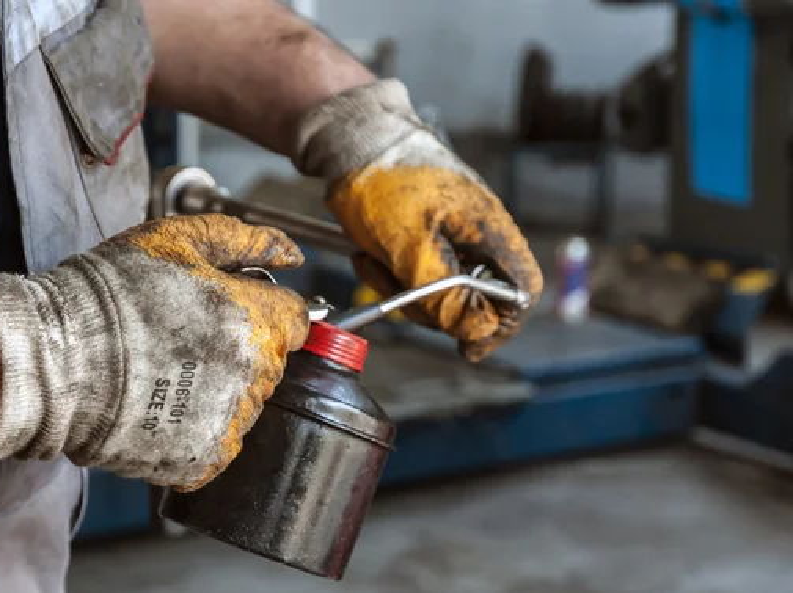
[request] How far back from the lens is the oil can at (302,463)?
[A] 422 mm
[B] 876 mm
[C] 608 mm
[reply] B
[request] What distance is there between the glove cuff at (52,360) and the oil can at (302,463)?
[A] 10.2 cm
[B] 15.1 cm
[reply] B
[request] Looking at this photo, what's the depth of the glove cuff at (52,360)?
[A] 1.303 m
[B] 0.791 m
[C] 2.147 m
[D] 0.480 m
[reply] B
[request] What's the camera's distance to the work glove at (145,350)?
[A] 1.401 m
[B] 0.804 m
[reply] B
